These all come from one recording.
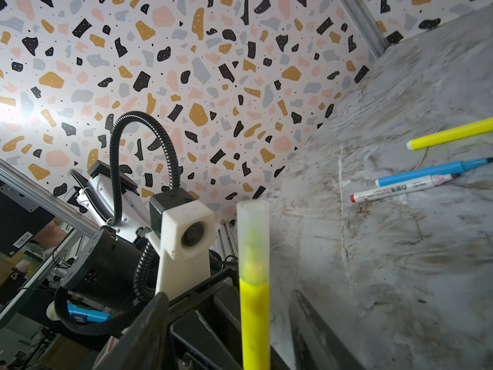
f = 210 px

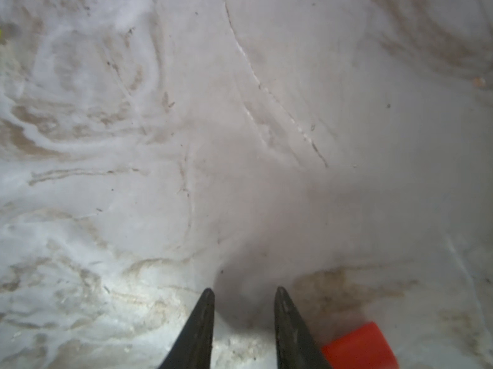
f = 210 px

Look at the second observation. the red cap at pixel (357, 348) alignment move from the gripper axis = right by 5 cm and down by 2 cm
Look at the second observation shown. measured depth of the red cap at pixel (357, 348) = 9 cm
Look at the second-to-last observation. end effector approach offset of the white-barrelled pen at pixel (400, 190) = 20 cm
